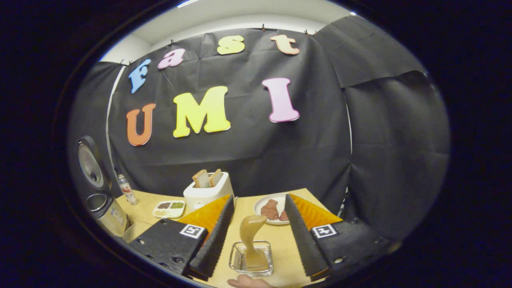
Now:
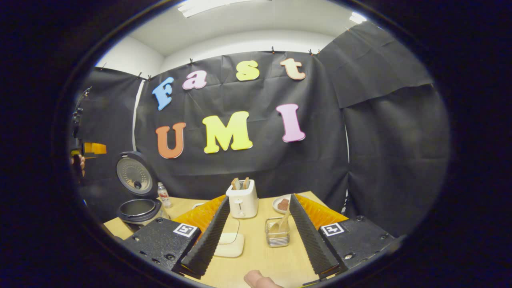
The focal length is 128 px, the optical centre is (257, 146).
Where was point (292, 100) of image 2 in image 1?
[283, 74]
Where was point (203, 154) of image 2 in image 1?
[172, 139]
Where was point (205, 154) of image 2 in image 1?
[174, 139]
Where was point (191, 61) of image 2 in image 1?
[172, 41]
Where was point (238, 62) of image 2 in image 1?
[221, 37]
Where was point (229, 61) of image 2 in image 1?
[211, 38]
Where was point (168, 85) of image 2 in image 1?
[144, 66]
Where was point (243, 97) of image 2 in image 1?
[222, 71]
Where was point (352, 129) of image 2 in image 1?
[356, 112]
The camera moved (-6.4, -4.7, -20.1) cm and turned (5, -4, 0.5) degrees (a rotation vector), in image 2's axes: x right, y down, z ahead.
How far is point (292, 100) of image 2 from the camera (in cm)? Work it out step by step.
Match in image 1: (283, 74)
Lens distortion: too large to triangulate
Depth by eye: about 88.7 cm
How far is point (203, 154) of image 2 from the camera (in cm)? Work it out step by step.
Match in image 1: (172, 139)
Lens distortion: too large to triangulate
Depth by eye: about 87.0 cm
